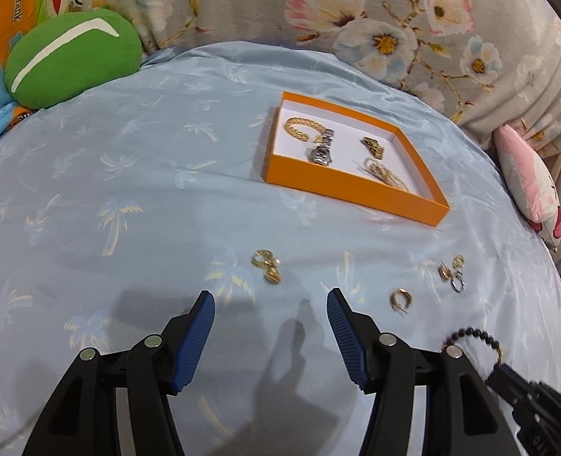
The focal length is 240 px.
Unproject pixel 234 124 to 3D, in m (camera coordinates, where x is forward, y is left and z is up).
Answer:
(0.287, 0.058, 0.134)

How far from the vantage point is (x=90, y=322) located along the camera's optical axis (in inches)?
4.01

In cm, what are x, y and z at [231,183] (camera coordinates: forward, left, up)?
(20.7, 4.3, 4.0)

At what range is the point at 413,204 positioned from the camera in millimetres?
220

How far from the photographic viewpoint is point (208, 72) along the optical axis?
0.405 m

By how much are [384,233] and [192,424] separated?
20.9 cm

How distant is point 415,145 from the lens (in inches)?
15.48

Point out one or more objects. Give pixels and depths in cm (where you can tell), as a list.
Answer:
- pearl bracelet (384, 174)
- watch (322, 149): 25.5 cm
- green cushion (70, 59)
- gold hoop (400, 299)
- orange box (347, 188): 21.4 cm
- gold chain bracelet (300, 128)

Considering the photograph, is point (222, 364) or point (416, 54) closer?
point (222, 364)

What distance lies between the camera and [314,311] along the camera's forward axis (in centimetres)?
14.5

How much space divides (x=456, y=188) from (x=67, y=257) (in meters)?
0.497

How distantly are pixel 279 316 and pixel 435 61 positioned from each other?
28.65 inches

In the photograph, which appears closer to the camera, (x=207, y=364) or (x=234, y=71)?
(x=207, y=364)

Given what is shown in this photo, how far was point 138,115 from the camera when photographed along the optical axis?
0.874ft

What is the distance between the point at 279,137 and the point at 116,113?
245mm

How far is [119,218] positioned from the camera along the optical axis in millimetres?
154

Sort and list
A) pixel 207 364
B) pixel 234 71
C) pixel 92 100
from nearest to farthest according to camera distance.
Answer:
pixel 207 364 → pixel 92 100 → pixel 234 71

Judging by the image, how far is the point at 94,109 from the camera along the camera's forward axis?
0.263 metres
